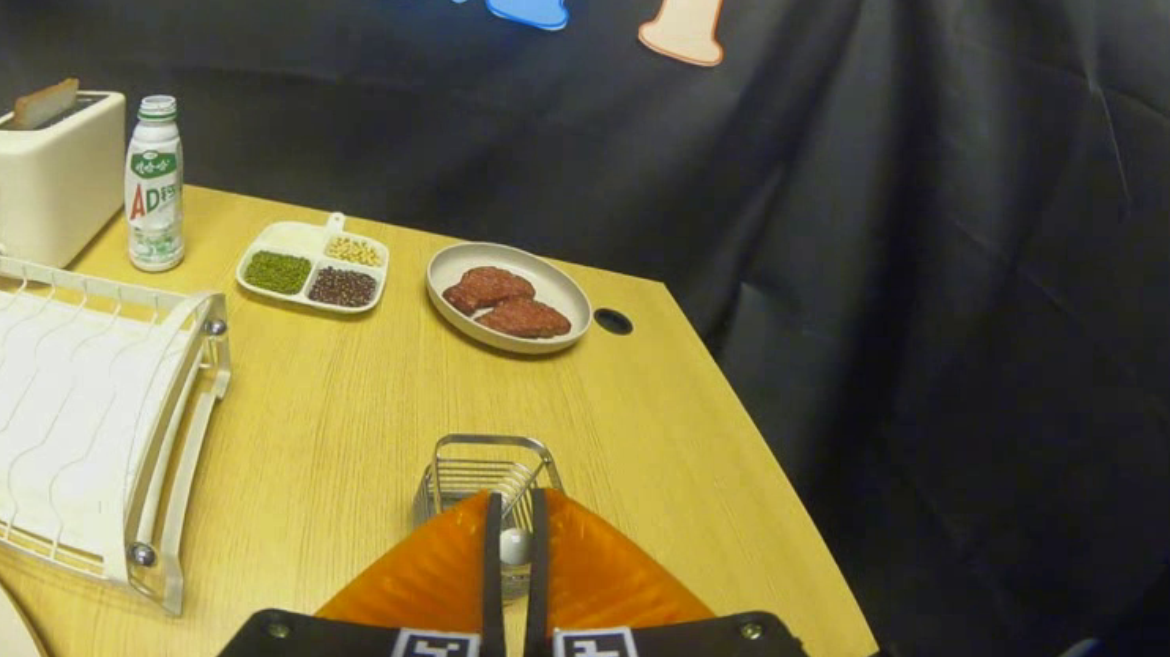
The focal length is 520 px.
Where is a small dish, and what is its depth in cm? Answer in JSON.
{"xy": [305, 240], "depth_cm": 57.0}
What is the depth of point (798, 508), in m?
0.430
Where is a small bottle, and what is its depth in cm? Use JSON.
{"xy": [152, 205], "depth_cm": 38.7}
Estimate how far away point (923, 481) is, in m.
0.625
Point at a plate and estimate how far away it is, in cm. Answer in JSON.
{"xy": [557, 292], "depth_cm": 65.8}
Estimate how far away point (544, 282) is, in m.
0.667
